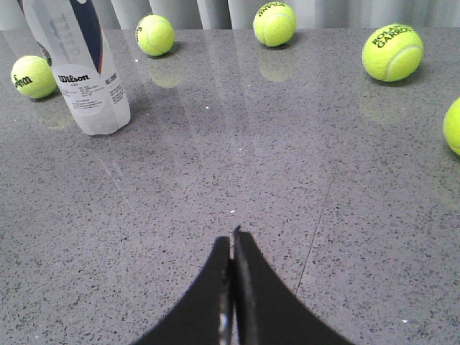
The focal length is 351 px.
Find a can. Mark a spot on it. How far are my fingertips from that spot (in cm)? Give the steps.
Where the fingertips would meet: at (234, 260), depth ≈ 11.7 cm
Can: at (83, 68), depth ≈ 39.4 cm
Forward = object depth - fingertip depth = 39.4 - 11.7 = 27.7 cm
Right of the fingertips ≈ -16.7 cm
Down from the fingertips ≈ -13.9 cm
Total distance = sqrt(forward^2 + right^2 + down^2) = sqrt(27.7^2 + (-16.7)^2 + (-13.9)^2) = 35.2 cm
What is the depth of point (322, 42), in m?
0.555
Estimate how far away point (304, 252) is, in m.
0.277
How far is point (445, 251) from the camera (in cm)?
25.7
